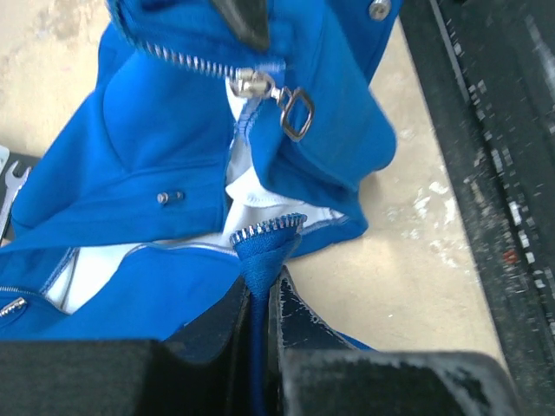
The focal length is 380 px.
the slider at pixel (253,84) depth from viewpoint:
135 mm
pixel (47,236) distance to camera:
359 mm
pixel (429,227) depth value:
315 mm
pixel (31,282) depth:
388 mm
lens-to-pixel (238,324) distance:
88 mm
